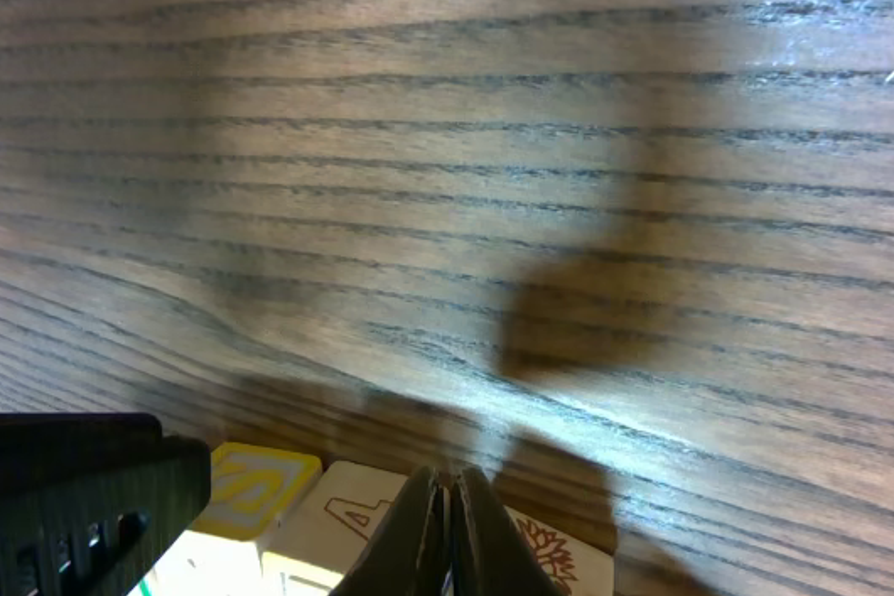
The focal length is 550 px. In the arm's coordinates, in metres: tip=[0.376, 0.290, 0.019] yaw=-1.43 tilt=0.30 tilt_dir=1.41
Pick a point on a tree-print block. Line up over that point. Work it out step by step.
Tree-print block: at (564, 552)
Spot straight below the gripper: (475, 422)
Error right in the image ≈ 0.021 m
Error up in the image ≈ -0.024 m
Image right, in the arm's axes = (cos(yaw), sin(yaw)) = (cos(-1.43), sin(-1.43)) = (0.140, -0.990)
Image up, in the arm's axes = (-sin(yaw), cos(yaw)) = (0.990, 0.140)
Move = error right * image right + error up * image up = 0.021 * (0.140, -0.990) + (-0.024) * (0.990, 0.140) = (-0.021, -0.024) m
New position = tip + move = (0.376, 0.290) + (-0.021, -0.024) = (0.355, 0.266) m
Length of the move = sqrt((-0.021)^2 + (-0.024)^2) = 0.032 m
Already lined up (within 0.02 m)? 0.032 >= 0.02, so no
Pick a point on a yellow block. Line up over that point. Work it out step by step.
Yellow block: at (260, 483)
Spot straight below the gripper: (475, 422)
Error right in the image ≈ -0.046 m
Error up in the image ≈ -0.018 m
Image right, in the arm's axes = (cos(yaw), sin(yaw)) = (cos(-1.43), sin(-1.43)) = (0.140, -0.990)
Image up, in the arm's axes = (-sin(yaw), cos(yaw)) = (0.990, 0.140)
Move = error right * image right + error up * image up = -0.046 * (0.140, -0.990) + (-0.018) * (0.990, 0.140) = (-0.024, 0.043) m
New position = tip + move = (0.376, 0.290) + (-0.024, 0.043) = (0.352, 0.333) m
Length of the move = sqrt((-0.024)^2 + 0.043^2) = 0.049 m
Already lined up (within 0.02 m)? 0.049 >= 0.02, so no
